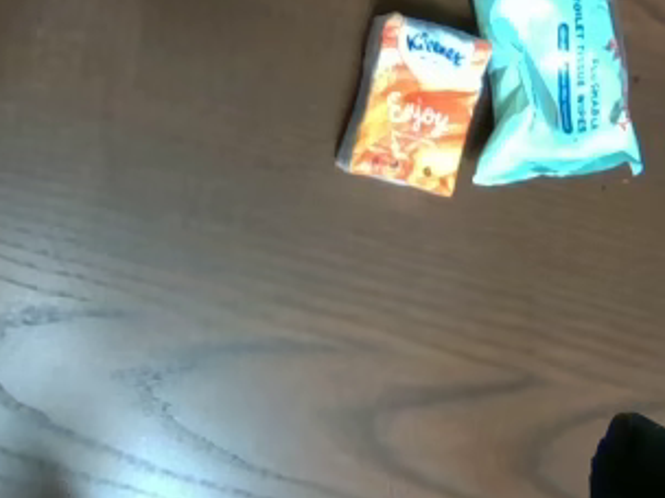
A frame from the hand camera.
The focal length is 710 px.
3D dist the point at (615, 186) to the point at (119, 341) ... 26 cm
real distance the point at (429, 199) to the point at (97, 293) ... 17 cm
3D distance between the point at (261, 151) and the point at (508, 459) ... 21 cm
